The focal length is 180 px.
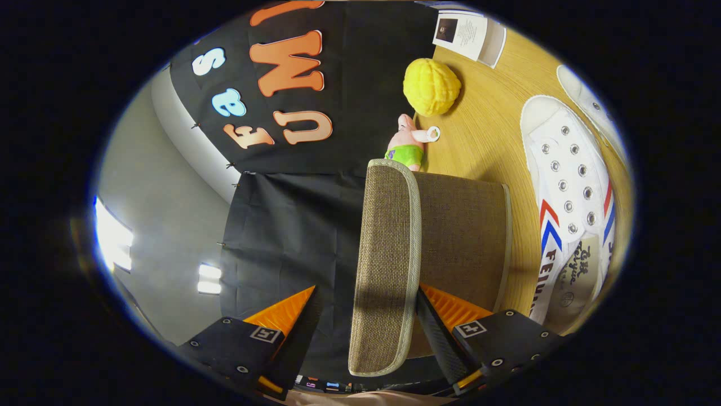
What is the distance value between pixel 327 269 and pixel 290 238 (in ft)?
1.068

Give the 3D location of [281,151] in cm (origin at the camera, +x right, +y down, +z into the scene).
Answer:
(-55.1, -44.1, 106.1)

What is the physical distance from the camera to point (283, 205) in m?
1.172

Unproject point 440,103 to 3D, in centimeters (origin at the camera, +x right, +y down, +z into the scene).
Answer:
(15.1, -24.7, 29.1)

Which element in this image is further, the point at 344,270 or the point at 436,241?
the point at 344,270

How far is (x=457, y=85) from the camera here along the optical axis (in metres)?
0.250

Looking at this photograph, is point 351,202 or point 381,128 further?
point 351,202

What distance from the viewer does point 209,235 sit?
1780mm

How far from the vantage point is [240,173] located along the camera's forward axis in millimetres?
1376

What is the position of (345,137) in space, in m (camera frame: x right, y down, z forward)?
(-0.112, -0.444, 0.915)

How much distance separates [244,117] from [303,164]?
1.903 ft

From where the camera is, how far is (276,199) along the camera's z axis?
1.187 metres

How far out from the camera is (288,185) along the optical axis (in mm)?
1224

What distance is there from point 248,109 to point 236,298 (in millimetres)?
1355

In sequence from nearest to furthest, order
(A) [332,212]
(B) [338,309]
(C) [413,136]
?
(C) [413,136] → (B) [338,309] → (A) [332,212]

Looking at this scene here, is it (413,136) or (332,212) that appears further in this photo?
(332,212)

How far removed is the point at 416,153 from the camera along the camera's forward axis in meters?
0.497

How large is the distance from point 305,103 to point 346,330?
4.584ft

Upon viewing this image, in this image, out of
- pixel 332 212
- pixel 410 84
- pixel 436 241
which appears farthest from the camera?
pixel 332 212

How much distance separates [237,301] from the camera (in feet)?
2.952

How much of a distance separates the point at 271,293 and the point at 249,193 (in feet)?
2.785

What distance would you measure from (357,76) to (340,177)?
80.1cm

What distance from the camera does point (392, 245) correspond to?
0.130m
